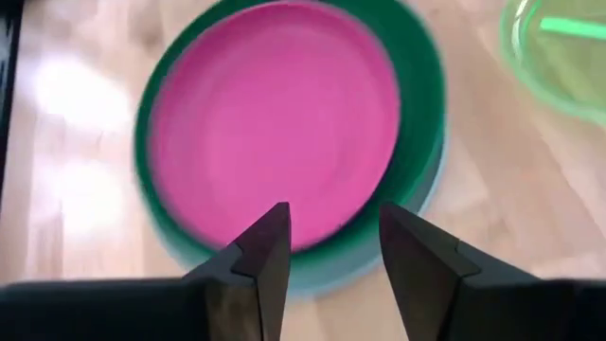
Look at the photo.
[INFO] the magenta plate near [274, 123] distance from viewpoint: 24.6 centimetres
[INFO] required lateral move for the magenta plate near [274, 123]: left
[INFO] wrist frame vert delta from the gripper's centerline to the magenta plate near [274, 123]: 0.5 centimetres up
